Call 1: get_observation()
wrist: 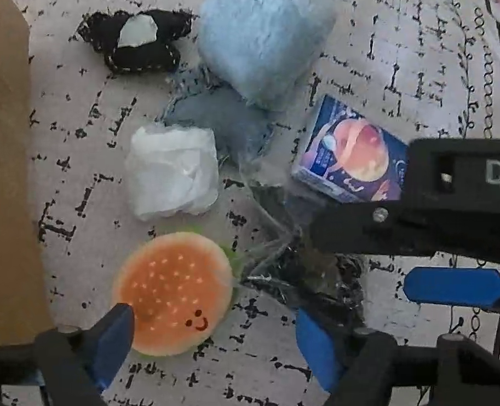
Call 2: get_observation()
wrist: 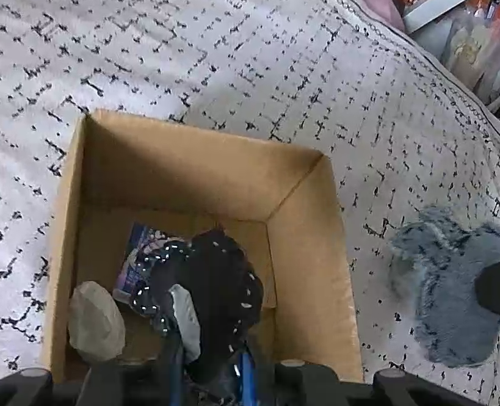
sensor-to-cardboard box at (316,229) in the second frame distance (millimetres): 278
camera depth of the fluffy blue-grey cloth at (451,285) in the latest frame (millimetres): 154
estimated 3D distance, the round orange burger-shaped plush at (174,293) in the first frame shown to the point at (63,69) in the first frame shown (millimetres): 159
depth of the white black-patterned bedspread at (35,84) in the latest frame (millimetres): 330
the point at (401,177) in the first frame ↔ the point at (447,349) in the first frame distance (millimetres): 145
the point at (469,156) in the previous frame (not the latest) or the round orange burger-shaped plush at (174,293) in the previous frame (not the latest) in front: point at (469,156) in the previous frame (not the latest)
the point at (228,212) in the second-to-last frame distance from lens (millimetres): 207
